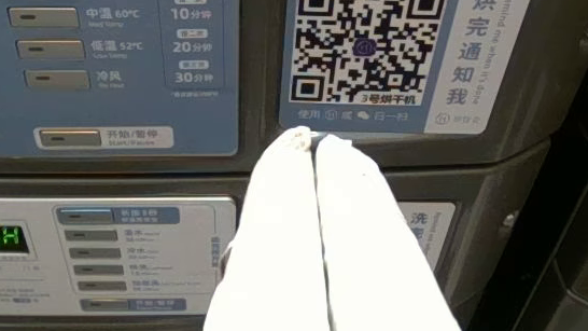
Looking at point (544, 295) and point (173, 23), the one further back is point (544, 295).
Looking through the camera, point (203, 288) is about 41.7 centimeters away.
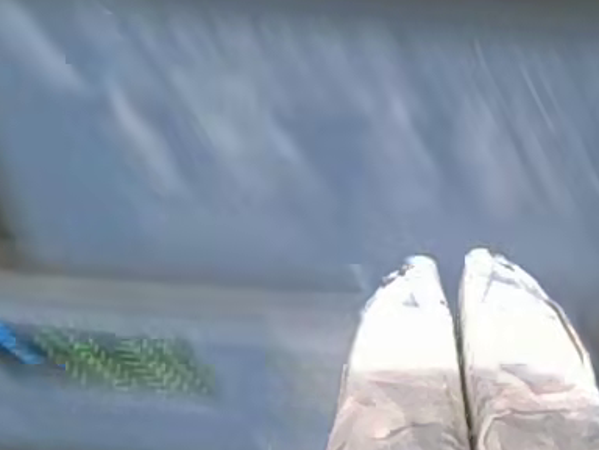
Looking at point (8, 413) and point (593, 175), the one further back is point (8, 413).
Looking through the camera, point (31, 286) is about 28.5 centimeters away.
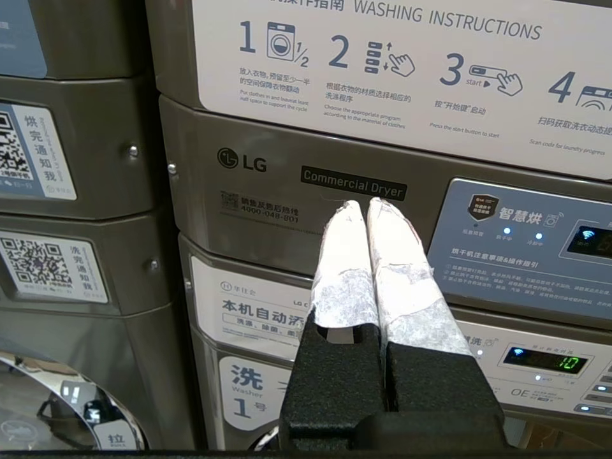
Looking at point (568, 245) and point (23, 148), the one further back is point (23, 148).
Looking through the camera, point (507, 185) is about 27.6 centimeters away.
